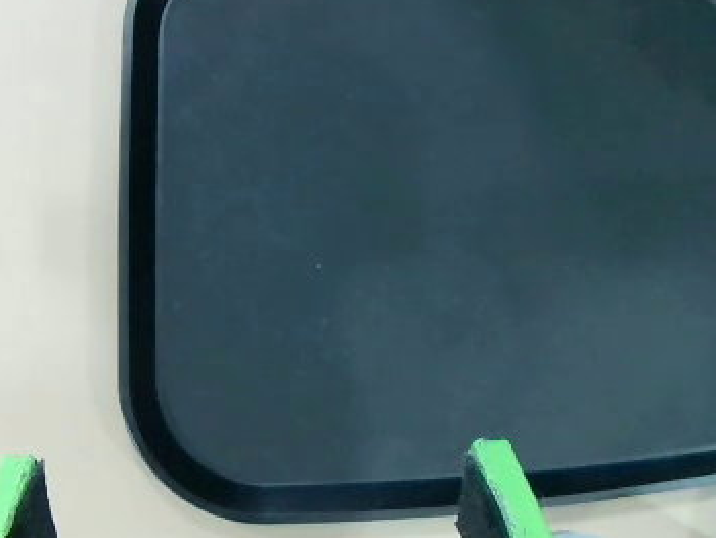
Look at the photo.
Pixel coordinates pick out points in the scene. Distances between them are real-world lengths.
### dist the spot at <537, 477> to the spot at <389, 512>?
The real-world distance between the spot at <537, 477> and the spot at <389, 512> is approximately 7.1 cm.

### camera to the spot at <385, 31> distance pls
Seen from the camera, the spot at <385, 31> lies at a depth of 32.8 cm.

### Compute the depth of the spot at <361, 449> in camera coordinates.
From the lens, the spot at <361, 449> is about 30.9 cm away.

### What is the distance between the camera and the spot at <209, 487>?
The photo places the spot at <209, 487> at a depth of 29.1 cm.

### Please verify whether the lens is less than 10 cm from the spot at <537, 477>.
no

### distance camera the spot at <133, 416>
Relative to the camera, the spot at <133, 416> sits at a depth of 28.1 cm.

